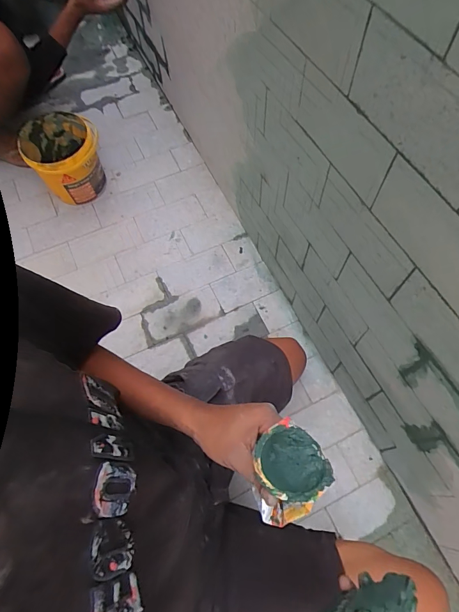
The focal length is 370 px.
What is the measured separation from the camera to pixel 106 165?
1.296 m

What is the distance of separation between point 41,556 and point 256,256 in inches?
37.10

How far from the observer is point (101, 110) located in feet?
4.865

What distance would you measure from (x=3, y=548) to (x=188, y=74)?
1.312 metres

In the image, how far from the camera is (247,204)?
3.449ft

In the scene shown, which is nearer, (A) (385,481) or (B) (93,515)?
(B) (93,515)

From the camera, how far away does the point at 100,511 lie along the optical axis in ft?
0.868

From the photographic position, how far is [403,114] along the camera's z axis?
15.23 inches

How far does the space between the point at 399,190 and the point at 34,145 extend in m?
1.141

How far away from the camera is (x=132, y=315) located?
1.031 m

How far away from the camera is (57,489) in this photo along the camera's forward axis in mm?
238

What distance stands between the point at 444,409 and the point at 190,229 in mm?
862

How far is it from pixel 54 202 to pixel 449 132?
1203 millimetres

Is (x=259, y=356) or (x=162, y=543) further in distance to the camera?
(x=259, y=356)

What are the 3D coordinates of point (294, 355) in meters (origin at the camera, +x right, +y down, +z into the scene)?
(0.154, 0.118, 0.878)

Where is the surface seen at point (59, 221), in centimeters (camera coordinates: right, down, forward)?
(-56.0, -27.6, 121.6)

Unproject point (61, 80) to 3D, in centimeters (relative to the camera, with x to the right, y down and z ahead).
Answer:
(-71.3, -96.0, 157.0)

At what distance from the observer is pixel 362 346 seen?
70.9cm

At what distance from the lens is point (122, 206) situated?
123.8 centimetres

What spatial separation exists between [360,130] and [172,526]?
49.8 cm

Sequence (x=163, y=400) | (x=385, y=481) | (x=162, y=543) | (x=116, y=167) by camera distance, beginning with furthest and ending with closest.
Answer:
1. (x=116, y=167)
2. (x=385, y=481)
3. (x=163, y=400)
4. (x=162, y=543)

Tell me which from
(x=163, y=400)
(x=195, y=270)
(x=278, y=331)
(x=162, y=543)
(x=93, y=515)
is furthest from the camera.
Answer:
(x=195, y=270)

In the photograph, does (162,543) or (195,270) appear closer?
(162,543)
